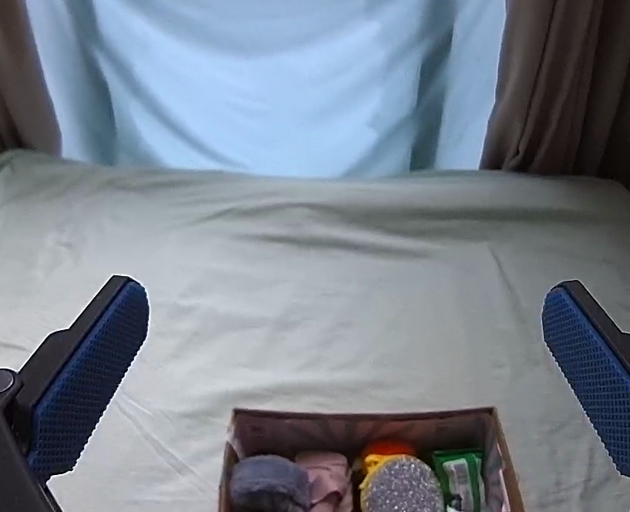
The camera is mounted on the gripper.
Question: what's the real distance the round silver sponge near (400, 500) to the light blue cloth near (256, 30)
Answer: Straight line: 0.960 metres.

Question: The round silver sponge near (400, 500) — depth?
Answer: It's roughly 0.475 metres from the lens.

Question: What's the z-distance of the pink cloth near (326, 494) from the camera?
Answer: About 0.477 metres.

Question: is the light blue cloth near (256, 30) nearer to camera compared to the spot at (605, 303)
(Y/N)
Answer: N

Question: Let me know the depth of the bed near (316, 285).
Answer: 0.804 metres.

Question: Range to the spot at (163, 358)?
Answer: It's about 0.689 metres away.

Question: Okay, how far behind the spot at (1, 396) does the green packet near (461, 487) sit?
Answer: Roughly 0.420 metres farther from the camera.

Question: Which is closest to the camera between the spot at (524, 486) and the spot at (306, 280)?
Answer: I'd say the spot at (524, 486).

